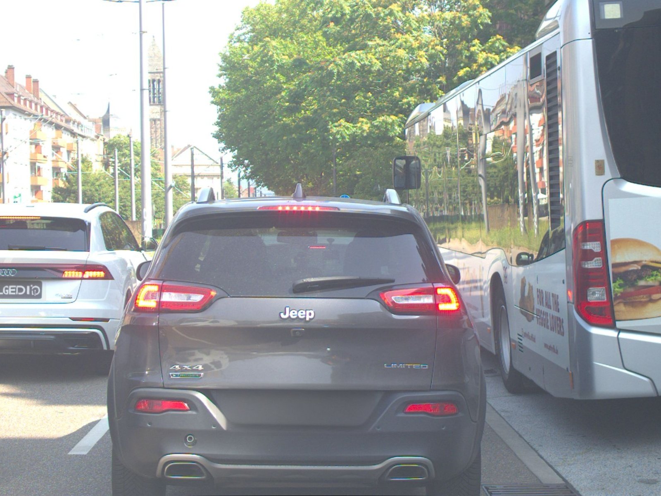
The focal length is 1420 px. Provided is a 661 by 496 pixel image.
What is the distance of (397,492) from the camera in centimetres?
690

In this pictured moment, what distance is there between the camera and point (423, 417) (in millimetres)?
6323

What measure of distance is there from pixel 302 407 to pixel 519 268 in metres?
5.71

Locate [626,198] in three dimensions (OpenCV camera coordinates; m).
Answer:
(1.83, -0.30, 8.77)

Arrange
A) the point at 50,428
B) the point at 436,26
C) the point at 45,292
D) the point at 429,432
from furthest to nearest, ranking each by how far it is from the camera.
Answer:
the point at 436,26
the point at 45,292
the point at 50,428
the point at 429,432

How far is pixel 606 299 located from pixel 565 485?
1233 mm

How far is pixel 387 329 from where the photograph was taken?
6.32 metres

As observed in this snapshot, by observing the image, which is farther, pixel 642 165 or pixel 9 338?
pixel 9 338

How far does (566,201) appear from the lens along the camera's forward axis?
9.55 m

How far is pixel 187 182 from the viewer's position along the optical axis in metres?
55.1

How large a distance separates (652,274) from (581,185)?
707mm

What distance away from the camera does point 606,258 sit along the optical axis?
8.85 meters

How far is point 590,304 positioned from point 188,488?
334 cm

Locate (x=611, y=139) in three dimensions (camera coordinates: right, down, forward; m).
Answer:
(1.73, -0.66, 8.76)

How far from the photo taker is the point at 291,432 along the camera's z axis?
6.33 meters

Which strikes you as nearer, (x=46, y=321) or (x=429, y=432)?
(x=429, y=432)

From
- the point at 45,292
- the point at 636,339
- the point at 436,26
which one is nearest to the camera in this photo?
the point at 636,339

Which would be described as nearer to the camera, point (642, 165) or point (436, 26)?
point (642, 165)

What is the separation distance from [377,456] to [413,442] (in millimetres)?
172

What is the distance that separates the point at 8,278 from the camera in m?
12.6

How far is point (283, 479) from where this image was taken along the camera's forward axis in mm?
6317

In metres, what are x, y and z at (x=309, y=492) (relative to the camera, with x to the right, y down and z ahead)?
(-0.10, 1.14, 6.63)

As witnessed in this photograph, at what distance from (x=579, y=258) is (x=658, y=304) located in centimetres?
58
